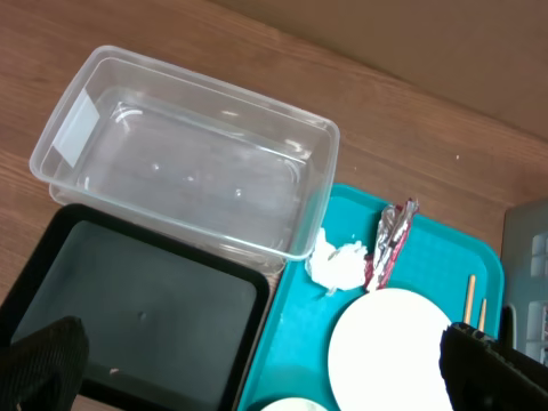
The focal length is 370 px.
What's the distance between the spot at pixel (119, 223) and the spot at pixel (472, 235), in cm?
50.6
depth check: the spot at pixel (296, 48) vs the spot at pixel (67, 77), which is farther
spot at pixel (296, 48)
Estimate the real-world distance between the spot at pixel (160, 41) and the spot at pixel (67, 77). I need it in cm.
14.8
Depth-wise, which is further back, the spot at pixel (119, 223) or the spot at pixel (160, 41)?
spot at pixel (160, 41)
